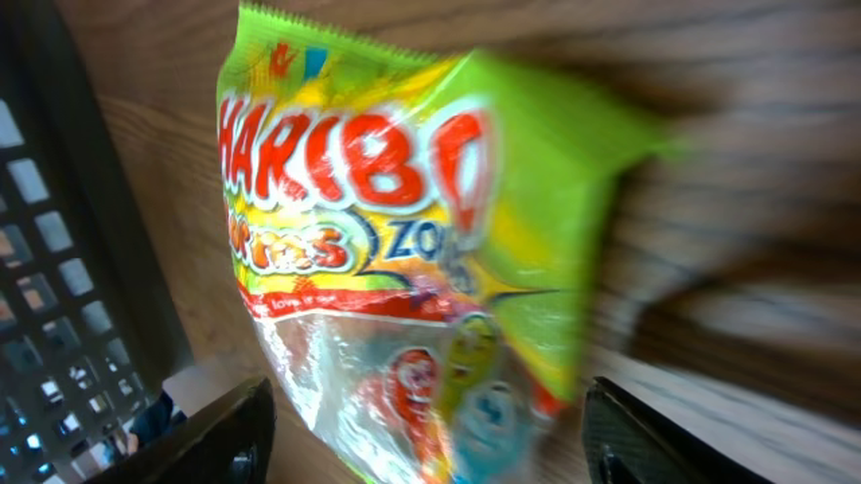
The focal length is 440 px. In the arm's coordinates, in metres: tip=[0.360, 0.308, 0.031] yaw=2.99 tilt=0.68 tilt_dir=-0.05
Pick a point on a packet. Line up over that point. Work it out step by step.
Packet: at (420, 167)
Where the gripper would land: (456, 370)
Offset right in the image ≈ -0.013 m
Offset up in the image ≈ 0.046 m
Image right, in the arm's axes = (cos(yaw), sin(yaw)) = (cos(2.99), sin(2.99)) = (-0.989, 0.151)
Image up, in the arm's axes = (-sin(yaw), cos(yaw)) = (-0.151, -0.989)
Move = offset right · image right + offset up · image up = -0.013 · (-0.989, 0.151) + 0.046 · (-0.151, -0.989) = (0.006, -0.047) m
Target = tip + move = (0.360, 0.308) + (0.006, -0.047) = (0.366, 0.261) m
Distance to move = √(0.006² + (-0.047)²) = 0.047 m
Already lined up (within 0.02 m)? 0.047 ≥ 0.02, so no
